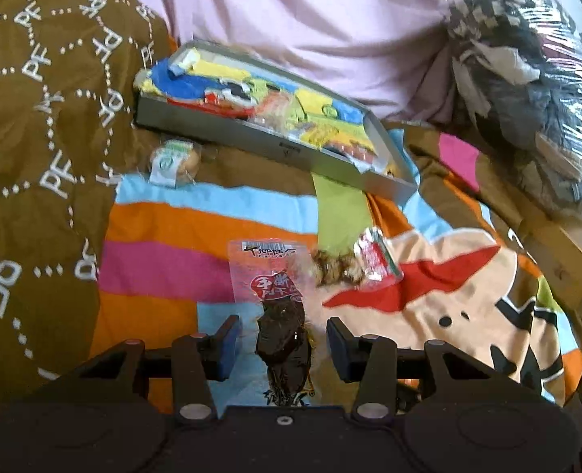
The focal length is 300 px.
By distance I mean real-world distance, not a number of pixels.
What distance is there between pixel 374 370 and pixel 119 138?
0.27m

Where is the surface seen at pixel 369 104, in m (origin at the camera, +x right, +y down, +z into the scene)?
(0.158, -0.267, 0.556)

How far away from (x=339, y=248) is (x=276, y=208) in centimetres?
7.7

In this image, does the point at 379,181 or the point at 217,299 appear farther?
the point at 379,181

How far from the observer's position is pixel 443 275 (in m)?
0.33

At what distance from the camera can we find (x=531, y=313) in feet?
0.85

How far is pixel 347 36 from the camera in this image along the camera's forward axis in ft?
1.53

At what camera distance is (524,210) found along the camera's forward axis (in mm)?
480

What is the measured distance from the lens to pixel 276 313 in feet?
0.49

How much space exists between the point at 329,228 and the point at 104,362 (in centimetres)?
26.1

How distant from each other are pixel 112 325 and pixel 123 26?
0.935 ft

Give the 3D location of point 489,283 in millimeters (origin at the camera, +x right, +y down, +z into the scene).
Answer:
(245, 54, 312)

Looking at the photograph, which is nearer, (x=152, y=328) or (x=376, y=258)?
(x=152, y=328)

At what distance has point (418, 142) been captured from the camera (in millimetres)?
450

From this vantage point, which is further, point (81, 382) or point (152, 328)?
point (152, 328)

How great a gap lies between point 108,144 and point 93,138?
1.9 centimetres

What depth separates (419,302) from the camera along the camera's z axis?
294 mm

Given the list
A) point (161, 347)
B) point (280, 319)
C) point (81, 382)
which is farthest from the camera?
point (161, 347)

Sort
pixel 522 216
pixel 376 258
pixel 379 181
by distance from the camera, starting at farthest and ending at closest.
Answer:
pixel 522 216 > pixel 379 181 > pixel 376 258

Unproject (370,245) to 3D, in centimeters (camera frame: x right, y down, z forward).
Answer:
(8.7, 0.9, 32.5)

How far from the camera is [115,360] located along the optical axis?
0.08 meters

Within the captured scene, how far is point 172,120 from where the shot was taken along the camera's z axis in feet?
0.90

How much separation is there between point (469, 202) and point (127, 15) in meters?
0.54
